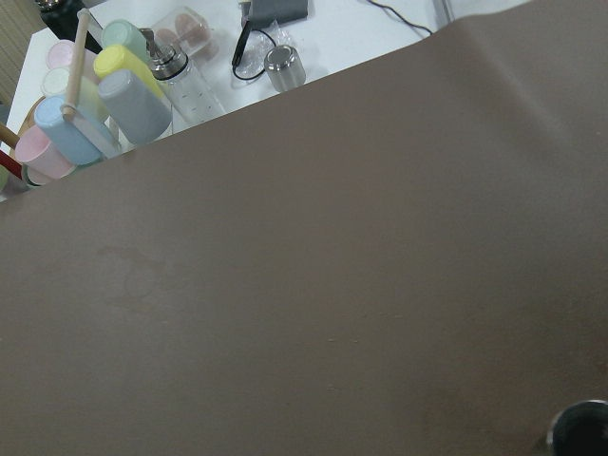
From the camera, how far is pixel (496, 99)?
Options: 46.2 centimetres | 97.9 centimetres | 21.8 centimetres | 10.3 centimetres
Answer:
46.2 centimetres
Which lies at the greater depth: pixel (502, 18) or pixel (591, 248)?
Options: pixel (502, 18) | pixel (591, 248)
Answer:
pixel (502, 18)
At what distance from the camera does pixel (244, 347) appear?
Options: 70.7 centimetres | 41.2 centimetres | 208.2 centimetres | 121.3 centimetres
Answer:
41.2 centimetres
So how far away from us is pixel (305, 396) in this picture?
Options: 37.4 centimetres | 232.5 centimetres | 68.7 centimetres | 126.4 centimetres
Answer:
37.4 centimetres
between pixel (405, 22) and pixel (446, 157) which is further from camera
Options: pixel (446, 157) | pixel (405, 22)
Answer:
pixel (405, 22)
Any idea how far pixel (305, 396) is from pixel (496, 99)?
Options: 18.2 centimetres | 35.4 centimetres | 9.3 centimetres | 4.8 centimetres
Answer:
35.4 centimetres
